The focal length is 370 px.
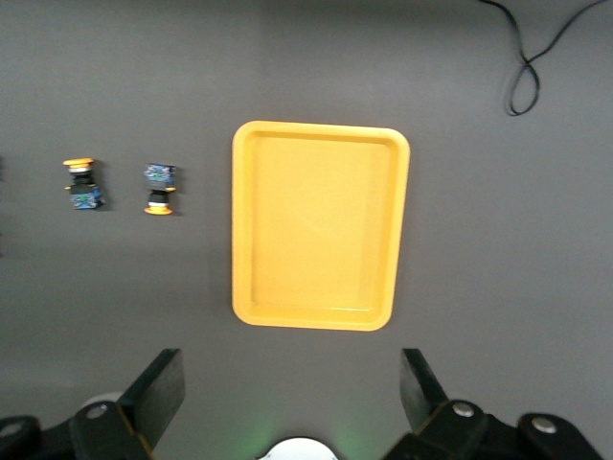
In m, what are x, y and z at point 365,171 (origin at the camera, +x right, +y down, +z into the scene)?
(0.090, -0.096, 0.593)

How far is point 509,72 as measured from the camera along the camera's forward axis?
555 millimetres

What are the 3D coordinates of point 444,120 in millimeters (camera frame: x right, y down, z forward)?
(211, -173, 574)

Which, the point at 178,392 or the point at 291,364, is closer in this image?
the point at 178,392

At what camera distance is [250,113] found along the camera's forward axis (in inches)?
22.71

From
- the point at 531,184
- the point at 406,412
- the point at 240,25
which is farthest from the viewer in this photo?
the point at 531,184

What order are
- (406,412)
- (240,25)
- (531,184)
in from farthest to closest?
(531,184) → (240,25) → (406,412)

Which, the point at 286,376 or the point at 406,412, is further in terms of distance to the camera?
the point at 286,376

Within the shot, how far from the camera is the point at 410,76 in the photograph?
0.559m

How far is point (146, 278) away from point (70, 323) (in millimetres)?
174

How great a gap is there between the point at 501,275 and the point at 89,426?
26.10 inches

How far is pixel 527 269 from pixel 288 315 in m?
0.417

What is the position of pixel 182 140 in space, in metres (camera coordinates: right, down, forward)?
(-0.202, -0.145, 0.589)

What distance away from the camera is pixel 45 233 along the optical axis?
0.631m

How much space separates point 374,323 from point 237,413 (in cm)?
32.8

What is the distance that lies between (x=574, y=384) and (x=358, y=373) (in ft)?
1.322

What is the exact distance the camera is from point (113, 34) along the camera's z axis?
1.811 feet

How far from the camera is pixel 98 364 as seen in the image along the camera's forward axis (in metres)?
0.691

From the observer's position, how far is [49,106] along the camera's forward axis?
1.903 feet

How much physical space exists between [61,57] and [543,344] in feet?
3.072

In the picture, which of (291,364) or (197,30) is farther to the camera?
(291,364)

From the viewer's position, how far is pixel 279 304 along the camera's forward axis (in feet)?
2.146

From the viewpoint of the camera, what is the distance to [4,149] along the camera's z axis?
59.8cm
